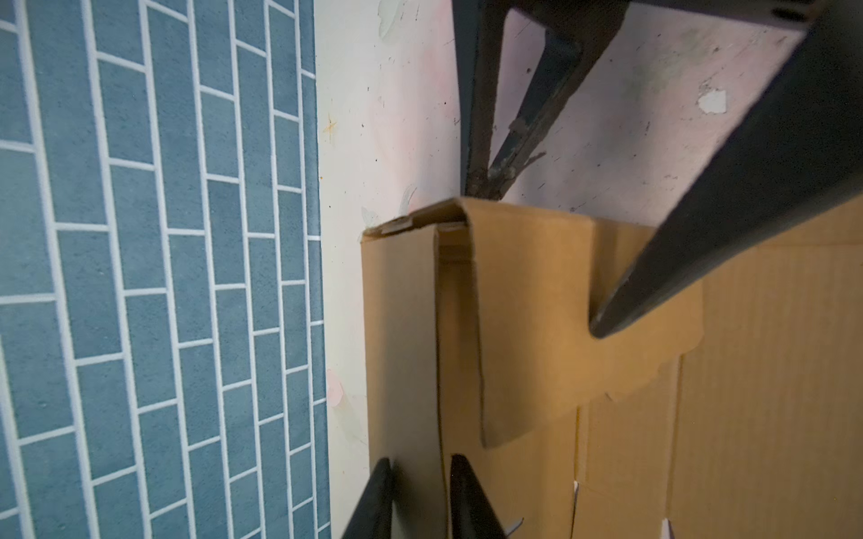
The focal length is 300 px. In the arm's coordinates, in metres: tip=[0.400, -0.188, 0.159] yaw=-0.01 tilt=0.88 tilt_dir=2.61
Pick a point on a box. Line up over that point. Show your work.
Box: at (714, 440)
Where the gripper would land: (578, 367)
Gap right in the picture ≈ 0.064 m
Gap up in the picture ≈ -0.020 m
Picture right, in the arm's axes = (cos(yaw), sin(yaw)) = (cos(-0.01), sin(-0.01)) = (1.000, -0.010)
Picture up, in the arm's axes = (-sin(yaw), cos(yaw)) = (0.010, 1.000)
Move = gap right × picture right + gap up × picture up = 0.064 × (1.000, -0.010) + (-0.020) × (0.010, 1.000) = (0.064, -0.021) m
Goal = tip + move = (0.400, -0.188) + (0.064, -0.021) = (0.464, -0.209) m
Distance to move = √(0.064² + (-0.021)²) = 0.067 m
Lined up already (within 0.02 m)? 0.067 ≥ 0.02, so no
